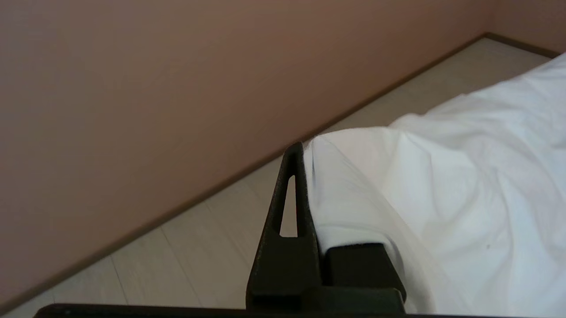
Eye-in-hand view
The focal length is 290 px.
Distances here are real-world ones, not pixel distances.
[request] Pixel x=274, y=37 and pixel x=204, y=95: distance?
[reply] 31.1 centimeters
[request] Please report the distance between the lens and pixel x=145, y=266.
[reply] 109.3 centimeters
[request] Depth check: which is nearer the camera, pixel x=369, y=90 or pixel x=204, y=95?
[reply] pixel x=204, y=95
